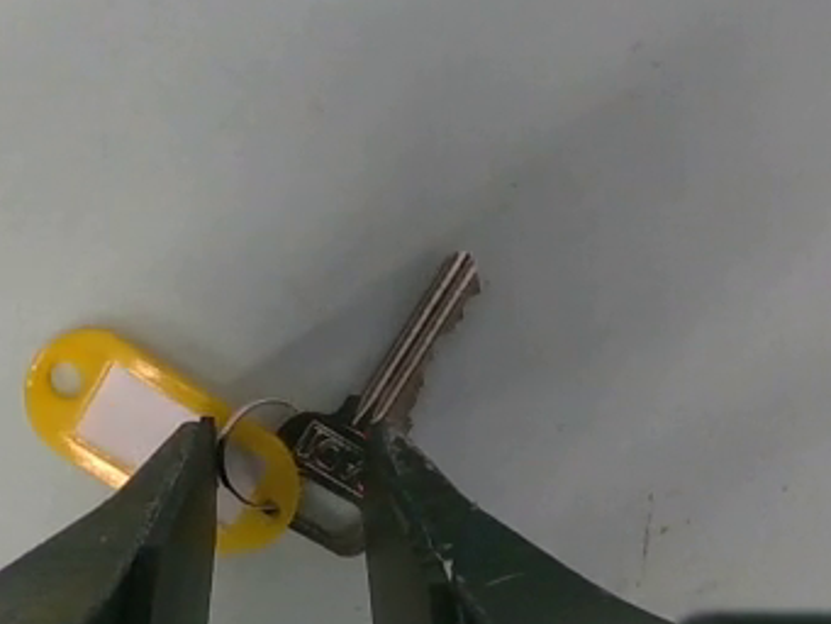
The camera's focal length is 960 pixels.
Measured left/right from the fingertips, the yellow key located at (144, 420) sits 2.3 cm left.
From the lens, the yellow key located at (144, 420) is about 15.1 cm away.
